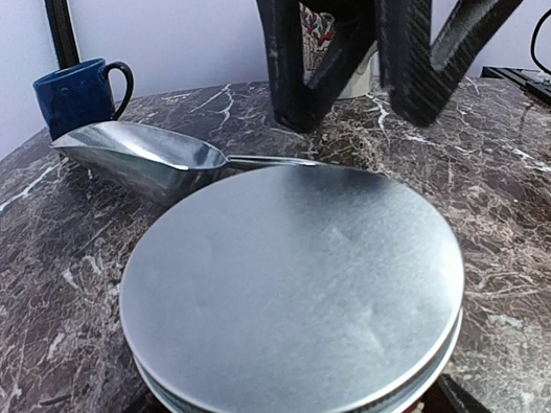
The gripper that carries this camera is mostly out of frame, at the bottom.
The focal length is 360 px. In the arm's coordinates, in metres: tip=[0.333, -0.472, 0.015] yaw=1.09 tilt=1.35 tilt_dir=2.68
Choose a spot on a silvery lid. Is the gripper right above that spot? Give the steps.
Silvery lid: pixel (292, 297)
Spot straight below the gripper: (303, 400)
Gap right in the image ~ 0.001 m
Gap up in the image ~ 0.005 m
Image right, in the arm's axes = (cos(yaw), sin(yaw)) = (cos(1.09), sin(1.09)) = (0.462, 0.887)
Image up, in the arm's axes = (-sin(yaw), cos(yaw)) = (-0.887, 0.462)
Move = gap right * image right + gap up * image up = 0.001 * (0.462, 0.887) + 0.005 * (-0.887, 0.462) = (-0.004, 0.003) m
Goal = tip + move = (0.333, -0.472) + (-0.004, 0.003) = (0.329, -0.469) m
Distance to move = sqrt((-0.004)**2 + 0.003**2) = 0.005 m
Lined up (within 0.02 m)? 0.005 < 0.02, so yes
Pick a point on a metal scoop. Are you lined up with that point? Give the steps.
Metal scoop: pixel (163, 164)
Spot straight below the gripper: (303, 400)
Gap right in the image ~ -0.075 m
Gap up in the image ~ 0.124 m
Image right, in the arm's axes = (cos(yaw), sin(yaw)) = (cos(1.09), sin(1.09)) = (0.462, 0.887)
Image up, in the arm's axes = (-sin(yaw), cos(yaw)) = (-0.887, 0.462)
Move = gap right * image right + gap up * image up = -0.075 * (0.462, 0.887) + 0.124 * (-0.887, 0.462) = (-0.145, -0.009) m
Goal = tip + move = (0.333, -0.472) + (-0.145, -0.009) = (0.188, -0.481) m
Distance to move = sqrt((-0.145)**2 + (-0.009)**2) = 0.145 m
Lined up (within 0.02 m)? 0.145 >= 0.02, so no
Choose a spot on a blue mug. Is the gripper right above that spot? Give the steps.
Blue mug: pixel (75, 98)
Spot straight below the gripper: (303, 400)
Gap right in the image ~ -0.233 m
Gap up in the image ~ 0.283 m
Image right, in the arm's axes = (cos(yaw), sin(yaw)) = (cos(1.09), sin(1.09)) = (0.462, 0.887)
Image up, in the arm's axes = (-sin(yaw), cos(yaw)) = (-0.887, 0.462)
Move = gap right * image right + gap up * image up = -0.233 * (0.462, 0.887) + 0.283 * (-0.887, 0.462) = (-0.359, -0.076) m
Goal = tip + move = (0.333, -0.472) + (-0.359, -0.076) = (-0.026, -0.548) m
Distance to move = sqrt((-0.359)**2 + (-0.076)**2) = 0.367 m
Lined up (within 0.02 m)? 0.367 >= 0.02, so no
